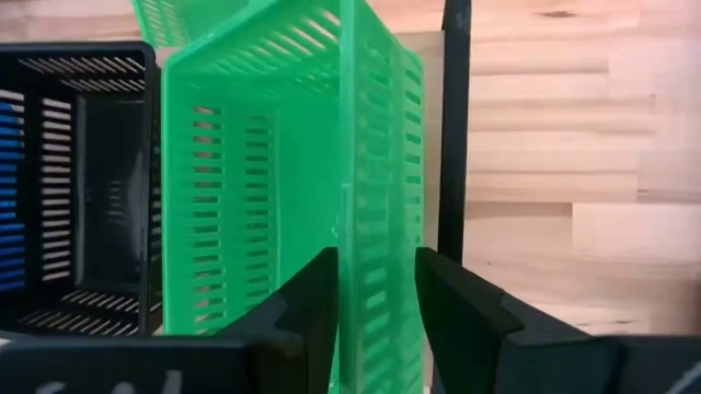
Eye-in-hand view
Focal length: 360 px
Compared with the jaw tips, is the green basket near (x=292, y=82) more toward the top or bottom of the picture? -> top
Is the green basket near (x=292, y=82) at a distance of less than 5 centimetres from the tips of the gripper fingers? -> no
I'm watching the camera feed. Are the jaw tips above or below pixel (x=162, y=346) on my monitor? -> above
